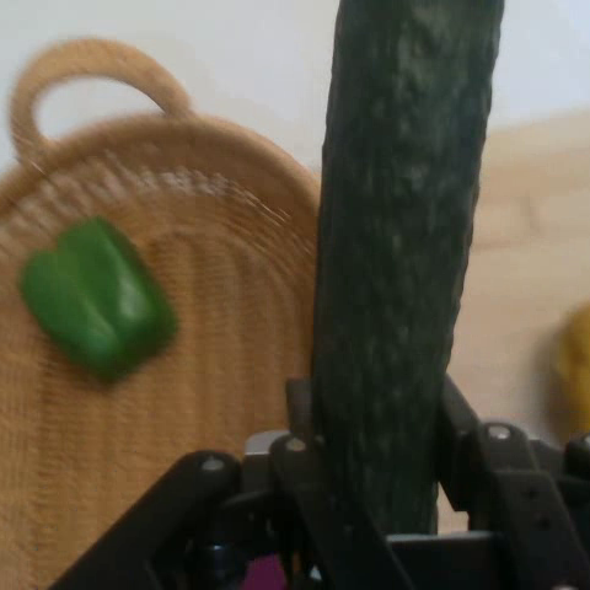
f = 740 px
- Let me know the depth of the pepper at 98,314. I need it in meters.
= 0.394
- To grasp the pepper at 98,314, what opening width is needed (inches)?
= 2.5
